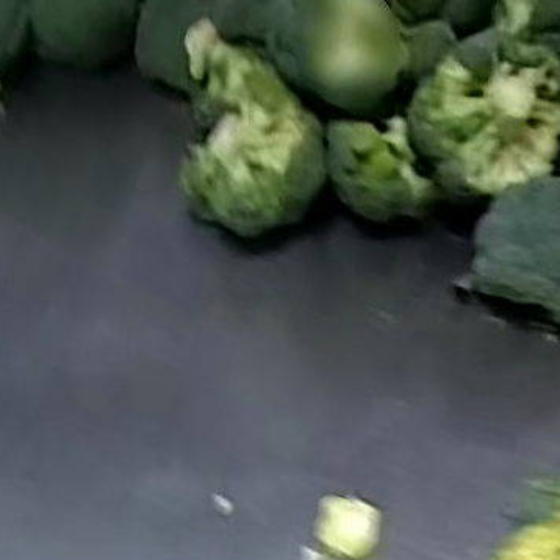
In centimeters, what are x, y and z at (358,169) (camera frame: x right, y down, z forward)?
(6.3, -8.8, 81.5)

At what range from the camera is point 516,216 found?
0.763 meters

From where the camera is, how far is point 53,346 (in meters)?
0.772

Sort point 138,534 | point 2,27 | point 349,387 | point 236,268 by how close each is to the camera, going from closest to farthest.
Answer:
point 138,534
point 349,387
point 236,268
point 2,27

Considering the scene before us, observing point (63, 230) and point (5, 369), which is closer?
point (5, 369)

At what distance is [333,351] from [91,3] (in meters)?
0.438

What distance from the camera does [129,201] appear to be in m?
0.997

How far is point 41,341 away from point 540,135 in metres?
0.430

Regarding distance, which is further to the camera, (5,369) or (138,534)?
(5,369)

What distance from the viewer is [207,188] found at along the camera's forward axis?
33.32 inches

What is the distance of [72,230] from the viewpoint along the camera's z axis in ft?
3.245

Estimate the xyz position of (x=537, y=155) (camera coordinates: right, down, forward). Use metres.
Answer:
(0.209, -0.101, 0.832)

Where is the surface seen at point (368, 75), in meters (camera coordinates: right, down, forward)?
(0.070, -0.163, 0.815)

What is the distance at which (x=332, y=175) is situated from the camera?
82.5cm

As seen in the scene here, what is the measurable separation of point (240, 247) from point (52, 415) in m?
0.231

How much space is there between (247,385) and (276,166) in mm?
193

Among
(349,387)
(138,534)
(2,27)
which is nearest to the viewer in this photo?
(138,534)

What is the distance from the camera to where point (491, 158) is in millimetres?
801

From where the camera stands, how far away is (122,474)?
69.6cm

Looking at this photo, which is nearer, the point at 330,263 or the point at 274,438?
the point at 274,438

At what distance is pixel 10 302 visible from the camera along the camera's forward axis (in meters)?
0.790

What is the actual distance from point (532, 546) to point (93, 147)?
0.598 meters

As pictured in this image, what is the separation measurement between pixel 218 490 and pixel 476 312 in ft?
0.828
